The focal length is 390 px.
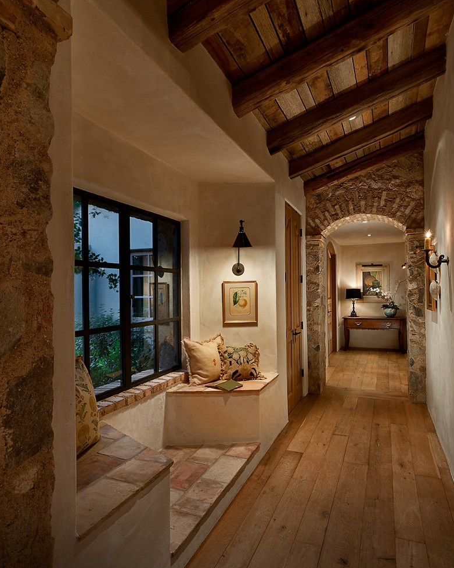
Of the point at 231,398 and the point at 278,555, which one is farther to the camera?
the point at 231,398

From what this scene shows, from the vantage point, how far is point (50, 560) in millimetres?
1099

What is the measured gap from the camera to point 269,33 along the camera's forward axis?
2251 mm

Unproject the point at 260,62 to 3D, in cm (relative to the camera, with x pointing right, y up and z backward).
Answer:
(21, 140, -249)

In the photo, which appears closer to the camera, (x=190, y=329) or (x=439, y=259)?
(x=439, y=259)

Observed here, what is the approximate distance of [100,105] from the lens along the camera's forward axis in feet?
6.95

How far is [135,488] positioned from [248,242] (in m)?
2.36

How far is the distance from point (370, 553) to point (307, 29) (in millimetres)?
2936

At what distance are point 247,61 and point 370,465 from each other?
3.04 metres

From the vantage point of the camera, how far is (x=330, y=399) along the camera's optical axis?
192 inches

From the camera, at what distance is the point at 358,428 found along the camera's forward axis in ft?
12.7

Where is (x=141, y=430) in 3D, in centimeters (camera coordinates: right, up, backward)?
(-62, -106, -285)

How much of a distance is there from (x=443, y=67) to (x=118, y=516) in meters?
3.57

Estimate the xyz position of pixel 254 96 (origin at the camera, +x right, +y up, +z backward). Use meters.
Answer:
(0.18, 1.24, -2.60)

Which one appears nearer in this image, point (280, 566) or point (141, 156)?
point (280, 566)

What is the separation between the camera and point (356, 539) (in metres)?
2.18

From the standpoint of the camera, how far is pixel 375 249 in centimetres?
904

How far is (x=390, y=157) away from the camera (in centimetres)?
462

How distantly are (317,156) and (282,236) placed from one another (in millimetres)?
952

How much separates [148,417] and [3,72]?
247cm

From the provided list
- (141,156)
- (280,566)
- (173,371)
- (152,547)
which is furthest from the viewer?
(173,371)

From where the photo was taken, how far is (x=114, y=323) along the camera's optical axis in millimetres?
2727

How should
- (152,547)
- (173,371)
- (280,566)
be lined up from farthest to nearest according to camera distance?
1. (173,371)
2. (280,566)
3. (152,547)
